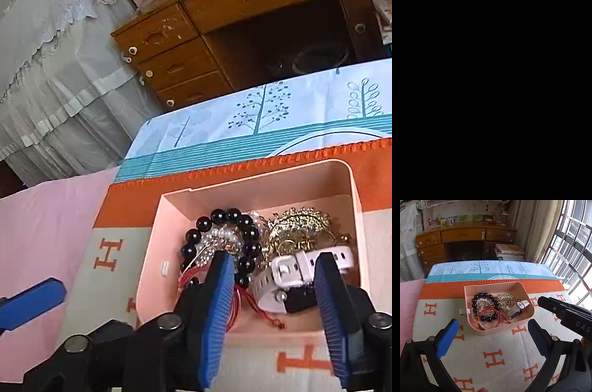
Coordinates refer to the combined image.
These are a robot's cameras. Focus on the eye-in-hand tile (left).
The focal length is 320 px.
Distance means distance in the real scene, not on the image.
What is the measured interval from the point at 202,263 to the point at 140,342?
0.20 metres

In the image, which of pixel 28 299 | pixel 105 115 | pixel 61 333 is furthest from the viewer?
pixel 105 115

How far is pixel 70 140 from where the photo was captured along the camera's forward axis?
1.58 meters

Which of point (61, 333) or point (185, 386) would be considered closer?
point (185, 386)

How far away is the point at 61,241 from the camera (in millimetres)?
753

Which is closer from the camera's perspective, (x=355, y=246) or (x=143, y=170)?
(x=355, y=246)

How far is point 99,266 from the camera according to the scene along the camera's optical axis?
0.39 m

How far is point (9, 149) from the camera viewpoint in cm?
194.2

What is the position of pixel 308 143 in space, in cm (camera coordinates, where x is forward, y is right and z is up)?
(30.6, 11.4, 5.5)

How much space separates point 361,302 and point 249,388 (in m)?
0.17

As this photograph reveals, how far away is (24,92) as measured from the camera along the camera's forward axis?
1.46 m

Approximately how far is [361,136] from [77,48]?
124.0 centimetres

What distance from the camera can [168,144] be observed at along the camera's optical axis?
456 mm

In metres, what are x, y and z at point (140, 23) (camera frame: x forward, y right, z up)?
(1.035, -0.240, 0.629)

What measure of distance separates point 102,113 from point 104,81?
6.49 inches

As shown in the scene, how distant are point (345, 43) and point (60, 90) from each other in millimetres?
1278

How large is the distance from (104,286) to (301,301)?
24.6 centimetres

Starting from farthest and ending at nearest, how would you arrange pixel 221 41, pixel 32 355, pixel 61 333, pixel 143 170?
pixel 221 41 > pixel 32 355 > pixel 143 170 > pixel 61 333

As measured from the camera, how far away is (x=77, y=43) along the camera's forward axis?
1.15 metres

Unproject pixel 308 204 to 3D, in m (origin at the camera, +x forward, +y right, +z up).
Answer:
(0.260, 0.098, -0.007)

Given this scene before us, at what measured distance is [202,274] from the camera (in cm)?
25.4

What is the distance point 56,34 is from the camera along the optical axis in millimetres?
1181

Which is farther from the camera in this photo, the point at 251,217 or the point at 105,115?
the point at 105,115
